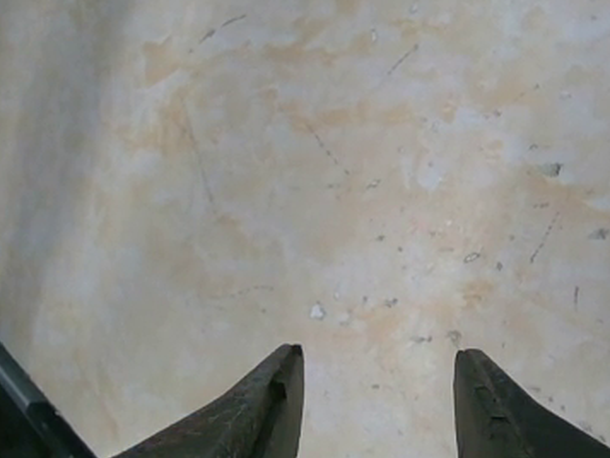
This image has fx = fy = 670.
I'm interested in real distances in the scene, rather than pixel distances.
Between the spot at pixel (x=593, y=115) and the spot at pixel (x=248, y=334), the distance is 20 cm.
The scene depth at the spot at pixel (x=253, y=38) is 37 cm.
Measured from the camera, the spot at pixel (x=139, y=269) sits behind the spot at pixel (x=301, y=260) by 9 cm.
From the look of it, the spot at pixel (x=120, y=305) is 43 cm from the camera.
Of the spot at pixel (x=593, y=115) and the spot at pixel (x=248, y=334), the one nearer the lens is the spot at pixel (x=593, y=115).
